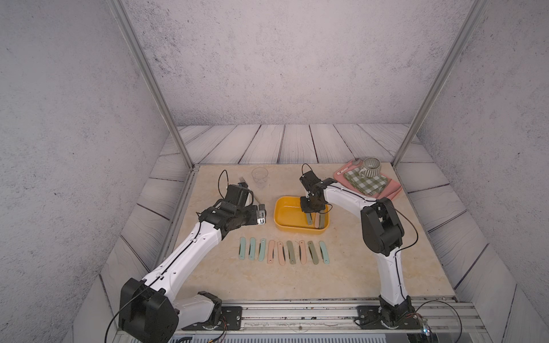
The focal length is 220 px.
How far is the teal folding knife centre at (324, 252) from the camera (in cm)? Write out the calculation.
True size ≈ 9.4 cm
Opposite edges: (320, 241), (327, 263)
Size in pixels = sqrt((327 - 320)^2 + (263 - 241)^2) = 23 px
Distance from the camera = focal length * true size / size in pixels = 220 * 9.4 / 23 = 89.9 cm
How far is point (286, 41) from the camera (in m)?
0.81
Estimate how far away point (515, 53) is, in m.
0.62
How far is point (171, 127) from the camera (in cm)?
104.8
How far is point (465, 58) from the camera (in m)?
0.79
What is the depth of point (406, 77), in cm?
90.6
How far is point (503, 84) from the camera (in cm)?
65.4
